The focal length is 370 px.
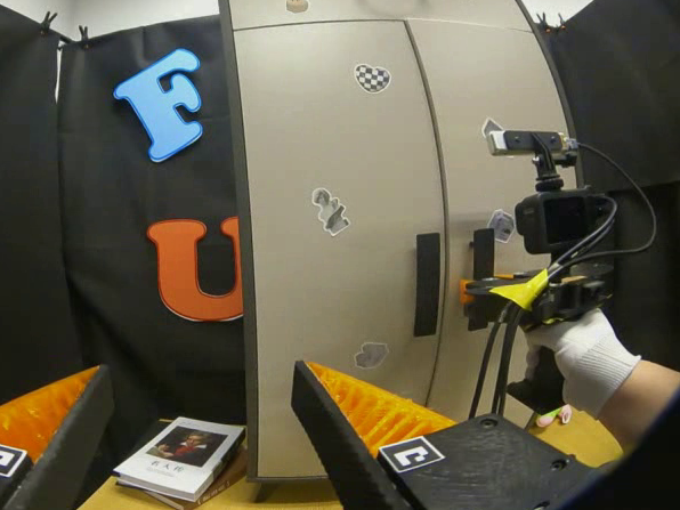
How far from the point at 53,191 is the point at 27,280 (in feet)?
0.939

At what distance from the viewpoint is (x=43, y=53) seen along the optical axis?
24.35 inches

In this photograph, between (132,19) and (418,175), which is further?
(132,19)

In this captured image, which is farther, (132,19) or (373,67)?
(132,19)

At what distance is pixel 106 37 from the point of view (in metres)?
0.750

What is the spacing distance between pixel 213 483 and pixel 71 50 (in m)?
1.378

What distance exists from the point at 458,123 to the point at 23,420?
54.4 cm

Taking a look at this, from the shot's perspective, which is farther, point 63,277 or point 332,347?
point 63,277

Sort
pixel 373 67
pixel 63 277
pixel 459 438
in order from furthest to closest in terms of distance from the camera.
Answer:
pixel 63 277
pixel 373 67
pixel 459 438

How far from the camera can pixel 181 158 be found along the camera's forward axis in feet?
2.770

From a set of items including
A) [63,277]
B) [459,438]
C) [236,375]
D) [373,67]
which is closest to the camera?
[459,438]

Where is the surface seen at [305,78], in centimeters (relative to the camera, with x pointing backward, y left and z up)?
(-42.6, 3.0, 25.8)

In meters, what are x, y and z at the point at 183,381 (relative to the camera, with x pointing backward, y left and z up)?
(-0.928, 0.416, -0.430)

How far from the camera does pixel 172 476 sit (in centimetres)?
51.2

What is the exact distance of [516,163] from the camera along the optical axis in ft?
1.613

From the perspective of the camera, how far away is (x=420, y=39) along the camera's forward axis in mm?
442

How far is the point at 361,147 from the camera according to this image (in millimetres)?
449

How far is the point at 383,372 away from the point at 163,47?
1063 mm

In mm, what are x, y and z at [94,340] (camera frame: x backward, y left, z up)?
(-857, 679, -311)

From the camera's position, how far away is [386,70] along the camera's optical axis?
1.447 ft

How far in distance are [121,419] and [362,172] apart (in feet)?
3.544

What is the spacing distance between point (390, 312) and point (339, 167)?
0.224 meters

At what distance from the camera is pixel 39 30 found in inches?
22.73
